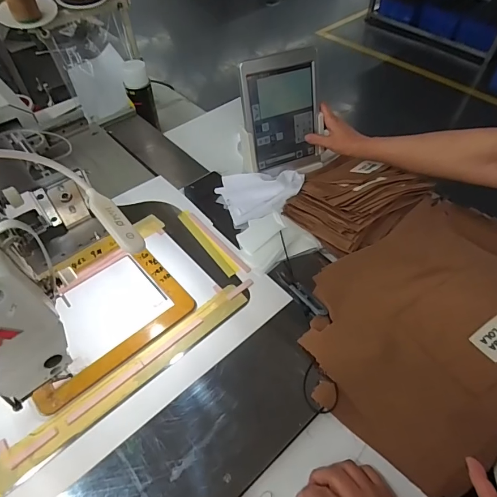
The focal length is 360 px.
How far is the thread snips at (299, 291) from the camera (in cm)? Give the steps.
Opposite edges: (278, 272), (325, 316)
True span ≈ 10.0 cm
Apparent span = √((325 − 278)² + (316 − 272)²) = 64 px
Distance from the camera = focal length × true span / apparent span = 360 × 10.0 / 64 = 56.2 cm
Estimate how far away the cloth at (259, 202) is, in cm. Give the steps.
Opposite edges: (225, 205), (302, 174)
True span ≈ 15.7 cm
Apparent span = √((302 − 225)² + (205 − 174)²) = 83 px
Distance from the camera = focal length × true span / apparent span = 360 × 15.7 / 83 = 68.1 cm
